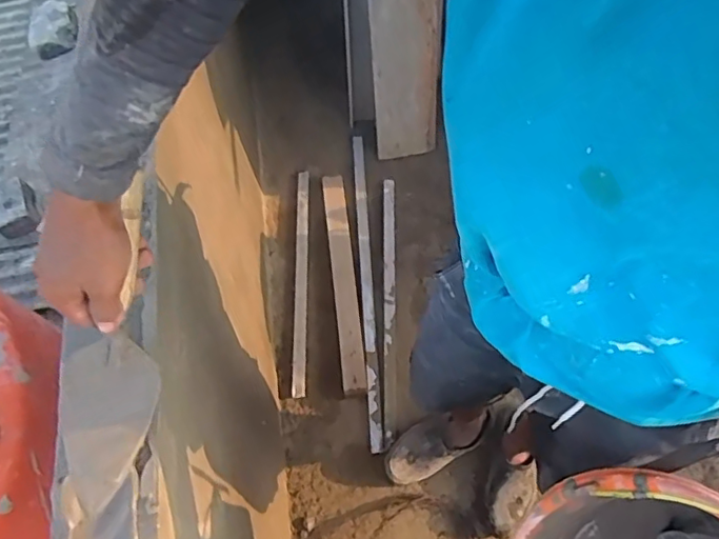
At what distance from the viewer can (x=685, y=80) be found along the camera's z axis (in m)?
0.22

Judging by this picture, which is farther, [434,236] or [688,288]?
[434,236]

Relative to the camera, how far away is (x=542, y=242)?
0.39m

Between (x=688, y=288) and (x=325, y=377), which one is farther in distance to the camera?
(x=325, y=377)

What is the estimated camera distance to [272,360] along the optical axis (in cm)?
143.0

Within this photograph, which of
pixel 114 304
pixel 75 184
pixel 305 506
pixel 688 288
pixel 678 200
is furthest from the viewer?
pixel 305 506

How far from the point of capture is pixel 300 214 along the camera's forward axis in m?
1.60

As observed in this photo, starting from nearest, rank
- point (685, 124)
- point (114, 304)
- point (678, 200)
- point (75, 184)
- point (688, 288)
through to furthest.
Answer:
point (685, 124) → point (678, 200) → point (688, 288) → point (75, 184) → point (114, 304)

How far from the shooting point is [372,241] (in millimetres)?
1550

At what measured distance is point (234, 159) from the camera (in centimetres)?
131.5

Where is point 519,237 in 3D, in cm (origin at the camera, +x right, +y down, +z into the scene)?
(10.4, -2.1, 38.3)

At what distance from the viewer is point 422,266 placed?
1.50 meters

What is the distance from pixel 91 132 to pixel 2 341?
33.83 inches

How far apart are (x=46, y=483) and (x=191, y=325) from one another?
622 mm

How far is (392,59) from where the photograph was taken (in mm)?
1455

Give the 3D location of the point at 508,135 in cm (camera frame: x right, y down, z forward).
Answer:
(8.2, -7.4, 32.4)

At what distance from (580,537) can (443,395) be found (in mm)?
259

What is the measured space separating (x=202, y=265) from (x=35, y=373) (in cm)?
48.4

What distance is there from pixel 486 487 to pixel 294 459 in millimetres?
428

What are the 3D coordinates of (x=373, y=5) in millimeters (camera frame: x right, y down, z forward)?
(31, -603, 1351)

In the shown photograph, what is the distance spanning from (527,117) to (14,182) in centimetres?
253.8

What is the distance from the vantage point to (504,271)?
1.329 ft

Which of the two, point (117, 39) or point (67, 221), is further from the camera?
point (67, 221)
